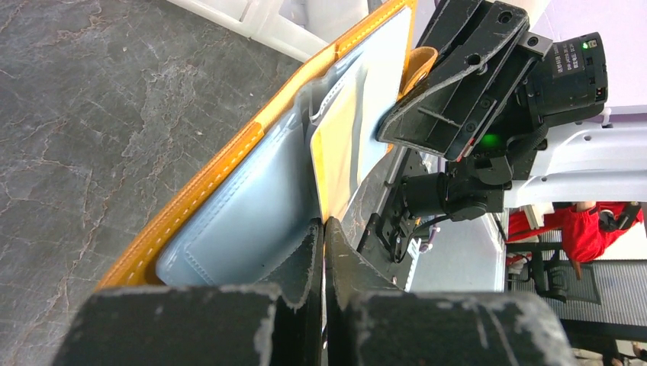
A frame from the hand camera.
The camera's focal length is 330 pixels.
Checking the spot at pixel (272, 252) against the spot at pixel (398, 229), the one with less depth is the spot at pixel (272, 252).
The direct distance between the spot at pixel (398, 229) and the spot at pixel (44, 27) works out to 41 cm.
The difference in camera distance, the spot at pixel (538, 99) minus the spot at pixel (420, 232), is -27 cm.
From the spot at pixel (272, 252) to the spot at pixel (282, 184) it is 3 cm.
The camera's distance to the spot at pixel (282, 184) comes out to 11 cm.
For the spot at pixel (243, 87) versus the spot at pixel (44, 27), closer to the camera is the spot at pixel (44, 27).
